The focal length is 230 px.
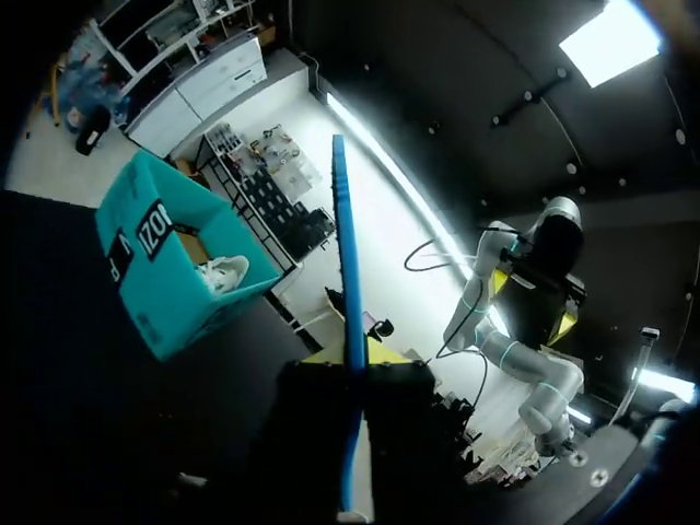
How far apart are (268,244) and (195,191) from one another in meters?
2.690

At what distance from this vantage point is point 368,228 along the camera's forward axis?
314.1 centimetres

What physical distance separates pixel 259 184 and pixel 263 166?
0.985ft

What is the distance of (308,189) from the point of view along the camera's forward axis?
275.9cm

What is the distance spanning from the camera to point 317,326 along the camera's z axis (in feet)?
10.211

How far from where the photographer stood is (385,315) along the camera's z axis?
3.162 meters

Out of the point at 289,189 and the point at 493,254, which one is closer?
the point at 493,254

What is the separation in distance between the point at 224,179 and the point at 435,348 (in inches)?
163.71

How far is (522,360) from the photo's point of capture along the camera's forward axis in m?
0.446

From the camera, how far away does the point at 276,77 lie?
7.988 feet

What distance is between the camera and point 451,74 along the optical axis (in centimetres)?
187.0

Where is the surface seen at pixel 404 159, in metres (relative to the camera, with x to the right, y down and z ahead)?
(0.744, -1.466, 3.161)

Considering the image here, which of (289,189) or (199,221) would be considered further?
(289,189)

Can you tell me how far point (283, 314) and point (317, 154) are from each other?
233.5 cm

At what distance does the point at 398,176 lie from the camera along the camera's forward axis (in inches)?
115.78

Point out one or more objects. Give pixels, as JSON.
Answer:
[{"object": "insole", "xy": [348, 329]}]

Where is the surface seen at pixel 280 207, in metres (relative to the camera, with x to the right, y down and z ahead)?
(-0.901, -0.618, 2.685)
